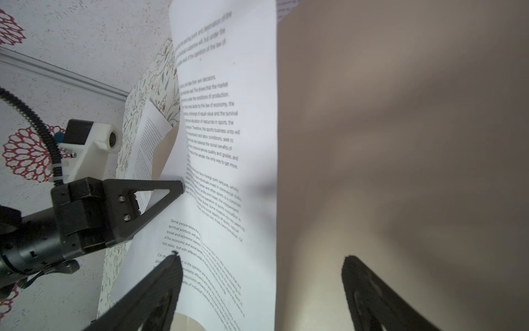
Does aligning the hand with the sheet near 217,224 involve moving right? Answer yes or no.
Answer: No.
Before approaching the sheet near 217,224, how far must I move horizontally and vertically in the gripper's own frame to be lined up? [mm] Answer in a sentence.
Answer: In the gripper's frame, pointing the fingers straight at the sheet near 217,224 calls for a shift of 39 millimeters left and 36 millimeters down.
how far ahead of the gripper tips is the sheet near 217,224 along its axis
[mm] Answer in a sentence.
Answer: The sheet near 217,224 lies ahead of the gripper tips, along the gripper axis, by 64 millimeters.
